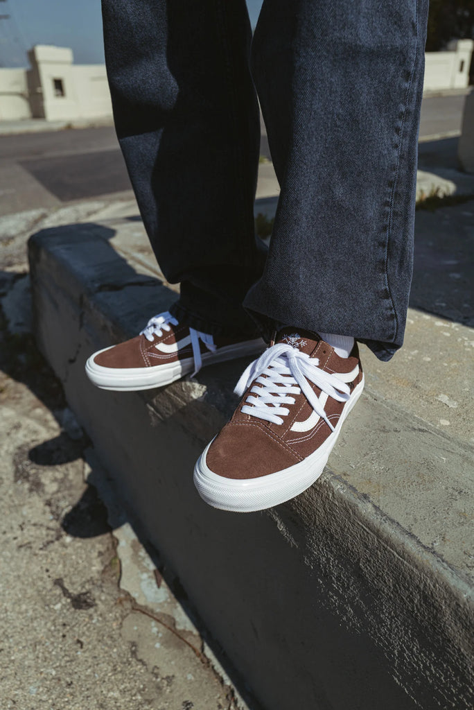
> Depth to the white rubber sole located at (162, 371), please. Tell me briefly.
The white rubber sole located at (162, 371) has a depth from the camera of 98.2 cm.
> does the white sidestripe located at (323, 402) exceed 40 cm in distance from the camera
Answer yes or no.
yes
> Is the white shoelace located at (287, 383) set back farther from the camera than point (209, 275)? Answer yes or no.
no
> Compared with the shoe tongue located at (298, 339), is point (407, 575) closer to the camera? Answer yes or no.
yes
